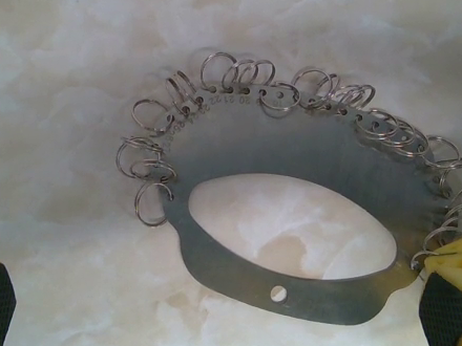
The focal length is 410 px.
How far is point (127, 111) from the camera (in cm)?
23.2
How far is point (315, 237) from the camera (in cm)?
21.9
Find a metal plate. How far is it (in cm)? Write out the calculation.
Position in the image: (227, 138)
Edges: (178, 172), (422, 241)
Apparent span = sqrt((422 - 178)^2 + (241 - 172)^2) = 254 px
Real span: about 13.8 cm
Distance from the camera = focal length * real span / apparent span = 410 * 13.8 / 254 = 22.3 cm
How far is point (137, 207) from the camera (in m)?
0.218
